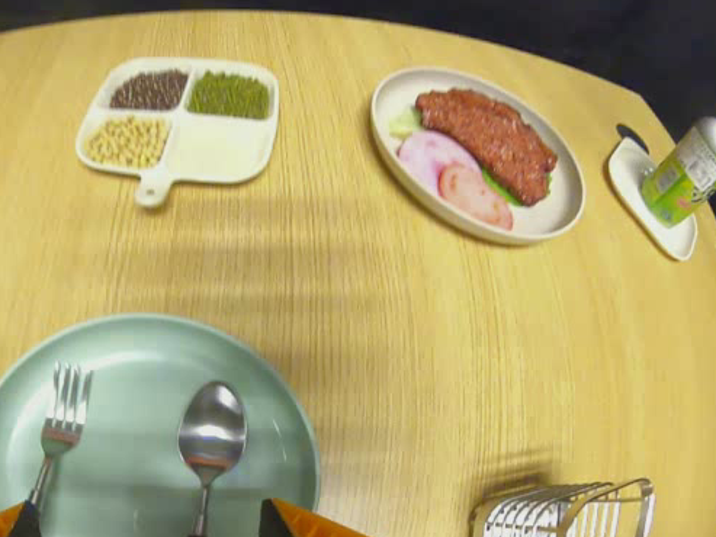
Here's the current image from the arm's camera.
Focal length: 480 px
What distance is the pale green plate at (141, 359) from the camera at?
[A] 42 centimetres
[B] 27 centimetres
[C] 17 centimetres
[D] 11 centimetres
B
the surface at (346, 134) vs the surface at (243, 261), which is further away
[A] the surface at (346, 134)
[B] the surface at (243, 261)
A
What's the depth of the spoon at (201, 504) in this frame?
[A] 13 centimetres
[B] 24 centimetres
B
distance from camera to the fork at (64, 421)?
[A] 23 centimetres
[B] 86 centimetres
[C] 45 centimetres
A
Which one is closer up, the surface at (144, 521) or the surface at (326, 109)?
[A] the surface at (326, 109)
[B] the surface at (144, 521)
B
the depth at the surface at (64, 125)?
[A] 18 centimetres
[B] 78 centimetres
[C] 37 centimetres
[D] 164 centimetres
C
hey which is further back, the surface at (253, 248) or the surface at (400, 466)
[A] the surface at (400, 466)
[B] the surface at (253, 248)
B
